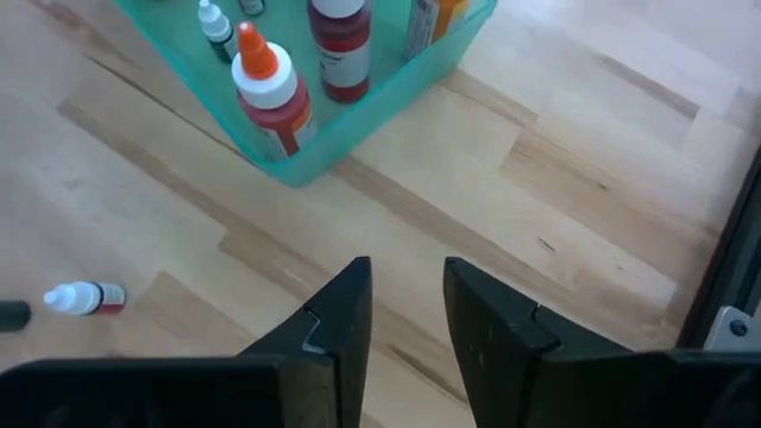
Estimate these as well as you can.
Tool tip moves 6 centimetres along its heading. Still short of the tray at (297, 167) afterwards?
yep

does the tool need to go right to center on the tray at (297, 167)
nope

